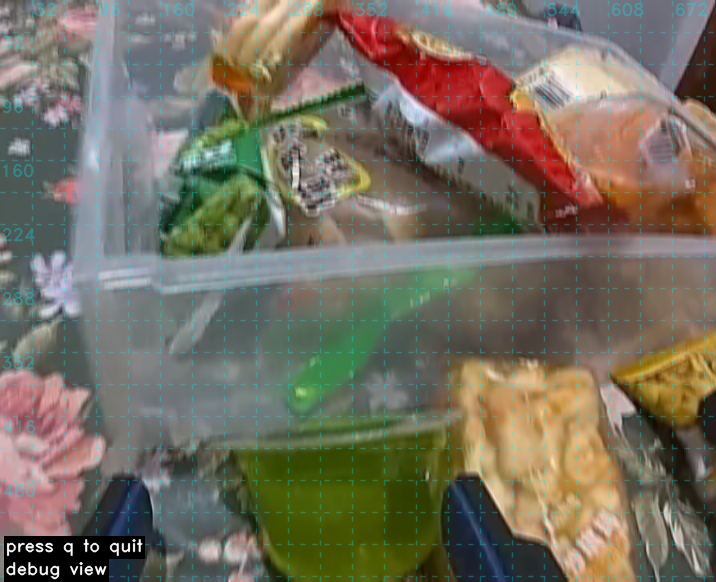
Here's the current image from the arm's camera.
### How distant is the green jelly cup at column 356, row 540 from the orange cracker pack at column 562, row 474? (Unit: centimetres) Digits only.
5.2

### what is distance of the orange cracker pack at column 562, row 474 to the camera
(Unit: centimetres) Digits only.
12.8

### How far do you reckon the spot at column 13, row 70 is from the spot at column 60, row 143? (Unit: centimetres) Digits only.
9.1

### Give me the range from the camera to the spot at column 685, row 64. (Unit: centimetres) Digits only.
183.5

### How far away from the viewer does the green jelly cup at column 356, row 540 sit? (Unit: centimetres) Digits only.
12.2

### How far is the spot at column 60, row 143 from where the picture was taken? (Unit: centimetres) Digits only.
22.2

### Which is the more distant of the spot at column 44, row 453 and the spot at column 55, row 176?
spot at column 55, row 176

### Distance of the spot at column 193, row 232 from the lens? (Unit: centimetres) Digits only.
15.0

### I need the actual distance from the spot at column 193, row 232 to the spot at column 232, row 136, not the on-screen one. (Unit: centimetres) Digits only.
3.4

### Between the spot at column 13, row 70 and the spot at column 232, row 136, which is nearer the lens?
spot at column 232, row 136

